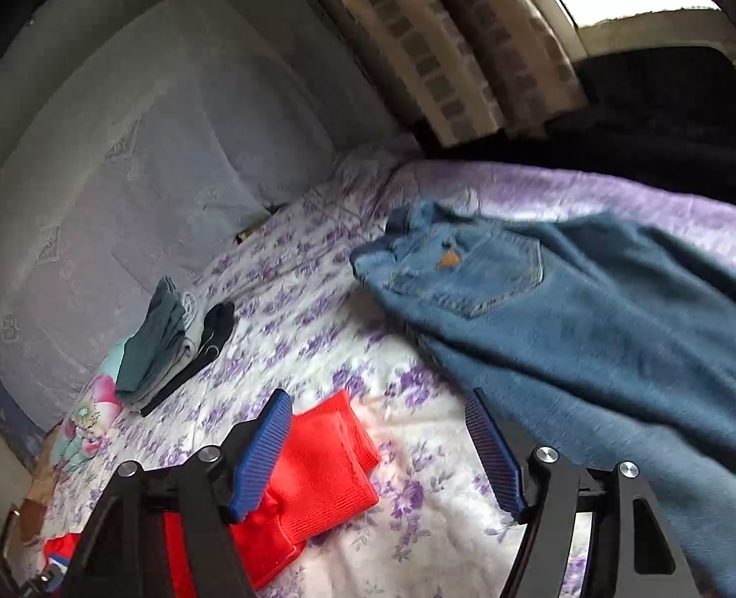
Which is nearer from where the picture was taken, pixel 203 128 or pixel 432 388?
pixel 432 388

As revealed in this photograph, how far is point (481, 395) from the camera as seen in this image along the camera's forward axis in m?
0.100

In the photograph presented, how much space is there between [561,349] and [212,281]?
0.767m

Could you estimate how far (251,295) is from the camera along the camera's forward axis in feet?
2.065

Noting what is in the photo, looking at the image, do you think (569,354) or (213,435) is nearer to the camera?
(569,354)

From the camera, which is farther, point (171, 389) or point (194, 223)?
point (194, 223)

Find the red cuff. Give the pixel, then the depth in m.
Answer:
(323, 468), 0.135 m

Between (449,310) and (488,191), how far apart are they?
10.90 inches

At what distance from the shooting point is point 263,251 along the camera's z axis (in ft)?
2.272

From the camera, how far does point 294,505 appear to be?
0.123 meters

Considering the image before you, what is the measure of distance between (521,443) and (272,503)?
123 millimetres

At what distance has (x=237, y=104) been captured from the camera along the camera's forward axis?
0.641m

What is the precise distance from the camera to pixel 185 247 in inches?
28.66

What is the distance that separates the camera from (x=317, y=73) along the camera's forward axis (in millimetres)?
672

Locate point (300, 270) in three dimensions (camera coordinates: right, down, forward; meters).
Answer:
(-0.128, -0.054, 0.572)

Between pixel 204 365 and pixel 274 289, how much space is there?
197 mm

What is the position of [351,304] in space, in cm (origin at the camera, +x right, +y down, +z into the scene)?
(-1.9, 0.6, 35.3)

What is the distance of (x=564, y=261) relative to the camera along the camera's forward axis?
182 millimetres
